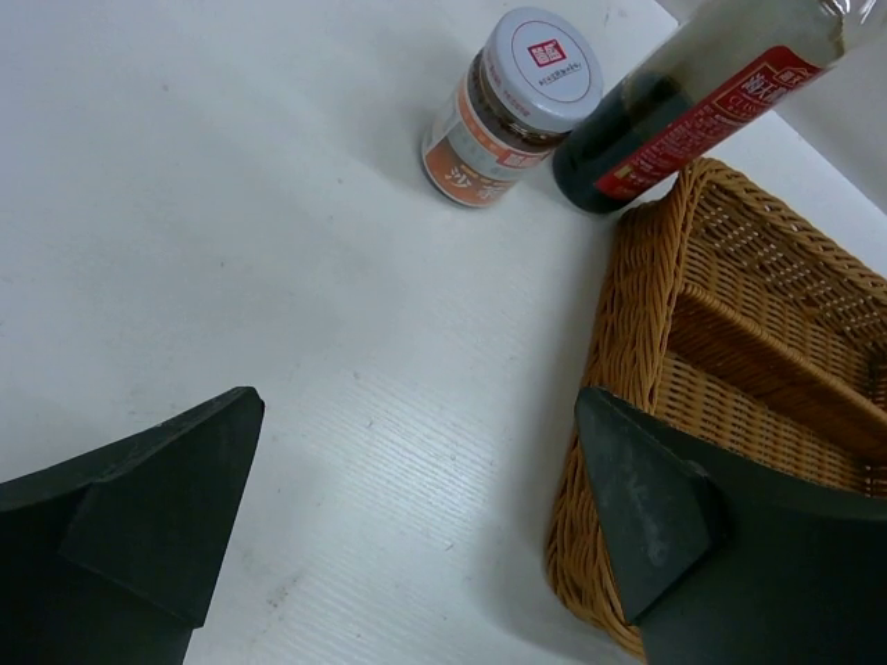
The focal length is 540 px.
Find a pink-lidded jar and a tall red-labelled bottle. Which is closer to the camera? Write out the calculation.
Pink-lidded jar: at (513, 104), depth ≈ 24.9 cm
Tall red-labelled bottle: at (693, 112), depth ≈ 27.5 cm
Compare the depths: 24.9 < 27.5
Answer: pink-lidded jar
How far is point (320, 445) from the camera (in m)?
0.262
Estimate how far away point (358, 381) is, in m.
0.277
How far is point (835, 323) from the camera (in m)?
0.420
